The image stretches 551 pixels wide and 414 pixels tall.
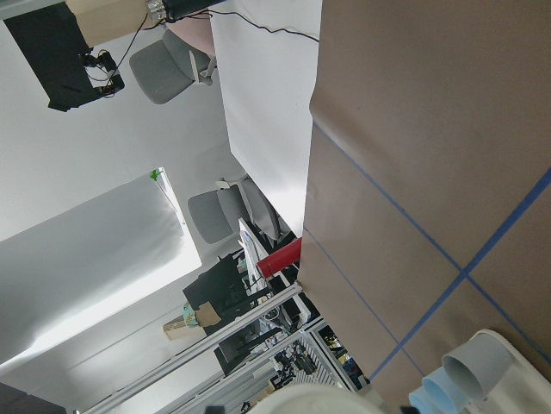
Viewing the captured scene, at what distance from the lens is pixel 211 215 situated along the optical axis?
321.8 centimetres

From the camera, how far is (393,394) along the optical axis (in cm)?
114.2

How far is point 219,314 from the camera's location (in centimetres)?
225.7

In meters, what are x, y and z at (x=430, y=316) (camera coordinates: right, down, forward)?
(0.296, 0.213, 0.767)

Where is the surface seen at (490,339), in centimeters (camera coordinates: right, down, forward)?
(32.7, 20.5, 60.9)

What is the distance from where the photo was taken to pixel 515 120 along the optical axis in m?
0.425

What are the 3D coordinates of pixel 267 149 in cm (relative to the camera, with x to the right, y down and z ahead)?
(-3.2, -19.7, 139.8)

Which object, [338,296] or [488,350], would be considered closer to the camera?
[488,350]

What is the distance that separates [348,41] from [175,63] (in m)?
2.003

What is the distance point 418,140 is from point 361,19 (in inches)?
7.34

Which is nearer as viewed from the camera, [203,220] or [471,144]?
[471,144]

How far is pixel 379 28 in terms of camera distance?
0.533 m

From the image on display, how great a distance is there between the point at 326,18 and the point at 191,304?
182.9cm

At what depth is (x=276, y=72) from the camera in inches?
42.06

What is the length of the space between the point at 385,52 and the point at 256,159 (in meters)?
1.019

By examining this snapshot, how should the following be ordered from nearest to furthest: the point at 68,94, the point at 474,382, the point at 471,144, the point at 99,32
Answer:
the point at 471,144 < the point at 474,382 < the point at 99,32 < the point at 68,94

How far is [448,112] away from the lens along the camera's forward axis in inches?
19.57

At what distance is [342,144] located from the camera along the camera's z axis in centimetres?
75.2

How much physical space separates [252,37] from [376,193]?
62.6 centimetres

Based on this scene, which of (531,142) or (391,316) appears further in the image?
(391,316)

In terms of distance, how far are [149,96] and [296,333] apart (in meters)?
1.529

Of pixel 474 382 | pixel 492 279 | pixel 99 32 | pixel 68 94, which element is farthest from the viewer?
pixel 68 94

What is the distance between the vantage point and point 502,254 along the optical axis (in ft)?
1.744
